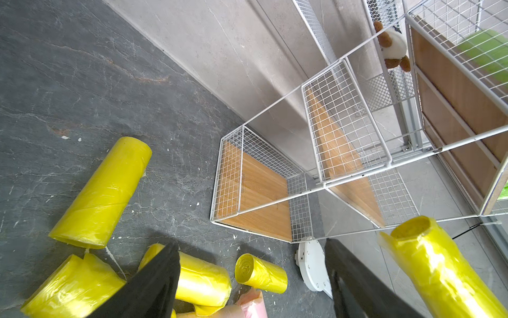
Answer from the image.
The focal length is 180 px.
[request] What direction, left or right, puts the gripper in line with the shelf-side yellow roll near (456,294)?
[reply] Right.
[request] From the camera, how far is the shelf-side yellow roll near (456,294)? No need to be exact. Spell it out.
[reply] Sixteen centimetres.
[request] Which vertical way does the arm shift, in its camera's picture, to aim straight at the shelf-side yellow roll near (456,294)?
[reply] Down.
